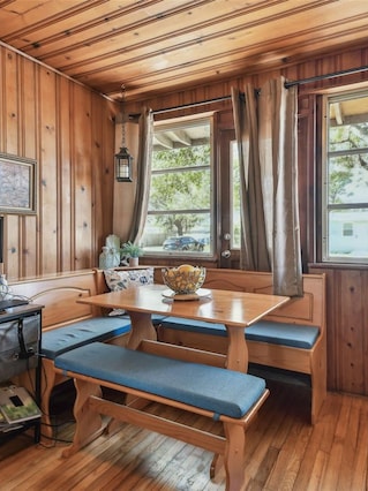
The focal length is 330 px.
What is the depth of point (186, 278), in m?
2.041
